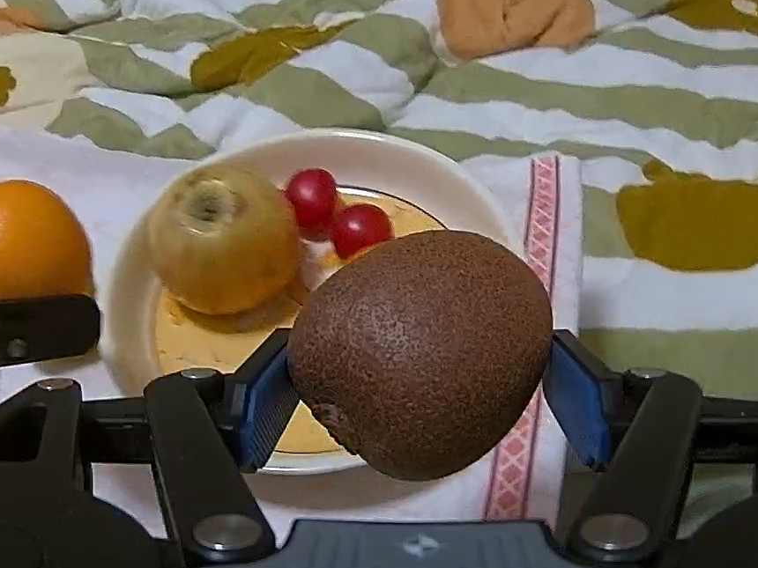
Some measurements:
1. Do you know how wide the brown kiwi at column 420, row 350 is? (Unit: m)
0.052 m.
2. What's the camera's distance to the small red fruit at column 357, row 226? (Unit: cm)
32.1 cm.
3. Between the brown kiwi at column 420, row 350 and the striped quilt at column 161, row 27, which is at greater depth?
The striped quilt.
